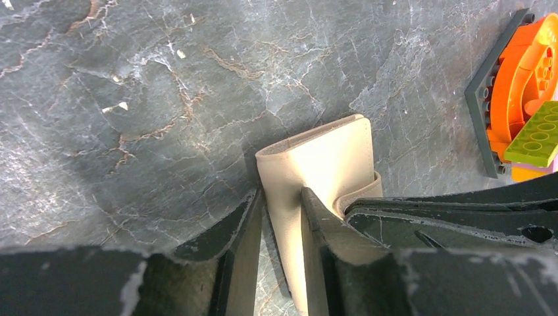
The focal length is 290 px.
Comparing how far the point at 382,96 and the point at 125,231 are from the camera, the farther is the point at 382,96.
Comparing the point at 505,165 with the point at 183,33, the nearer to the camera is the point at 183,33.
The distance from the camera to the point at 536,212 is 12.3 cm.
